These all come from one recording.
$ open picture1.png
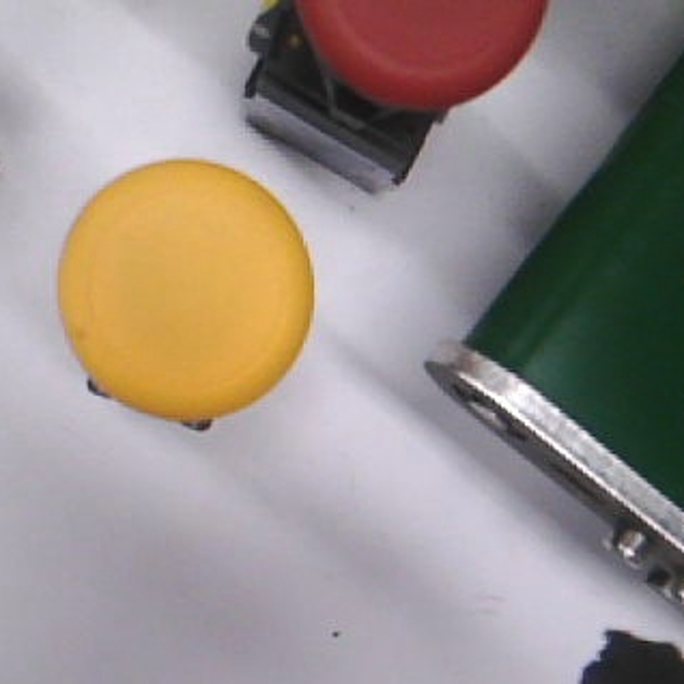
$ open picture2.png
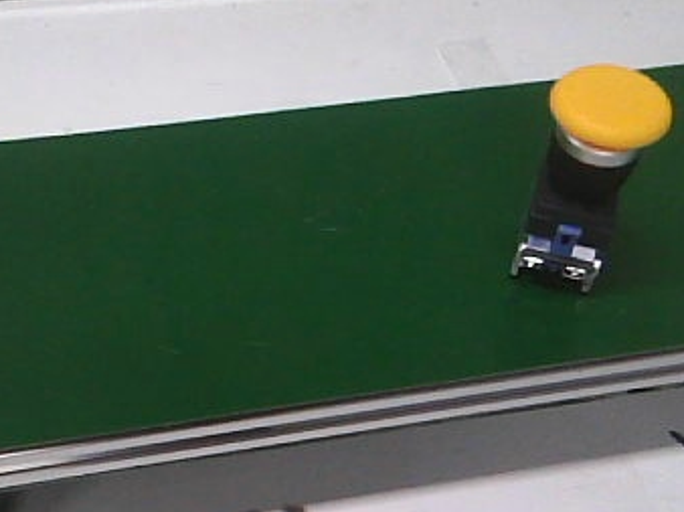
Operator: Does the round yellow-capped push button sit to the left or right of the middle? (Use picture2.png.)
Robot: right
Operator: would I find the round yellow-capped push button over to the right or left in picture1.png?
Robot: left
